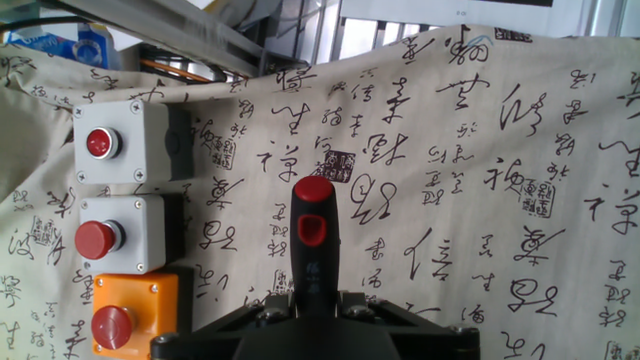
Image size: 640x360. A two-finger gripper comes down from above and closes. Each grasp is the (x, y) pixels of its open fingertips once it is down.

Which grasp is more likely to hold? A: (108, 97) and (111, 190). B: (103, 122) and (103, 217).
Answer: A

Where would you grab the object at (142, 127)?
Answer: [[112, 189], [116, 98]]

